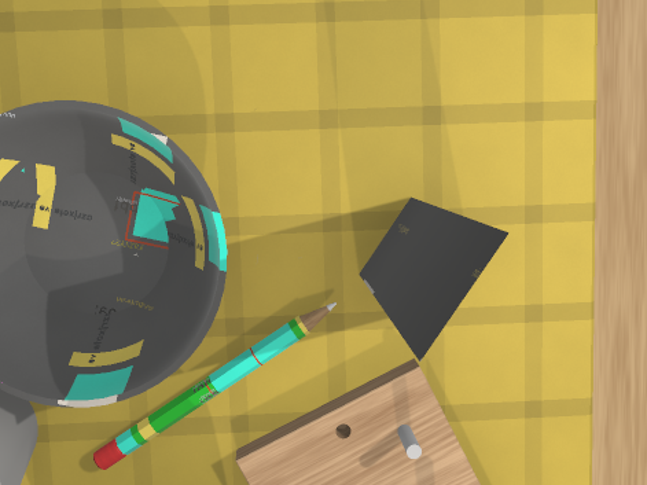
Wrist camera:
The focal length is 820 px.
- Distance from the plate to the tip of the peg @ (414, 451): 24 millimeters
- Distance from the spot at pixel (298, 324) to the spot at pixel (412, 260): 83 millimeters
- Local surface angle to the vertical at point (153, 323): 37 deg
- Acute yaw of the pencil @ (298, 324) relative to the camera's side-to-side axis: 34 deg
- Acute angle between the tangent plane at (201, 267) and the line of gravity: 30 deg
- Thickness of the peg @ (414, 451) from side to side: 6 millimeters
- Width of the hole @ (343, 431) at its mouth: 7 millimeters
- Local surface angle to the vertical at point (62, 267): 90 deg
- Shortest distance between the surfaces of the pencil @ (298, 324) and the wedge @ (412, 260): 15 millimeters
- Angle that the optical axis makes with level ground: 82 deg
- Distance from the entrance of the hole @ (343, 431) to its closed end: 13 millimeters
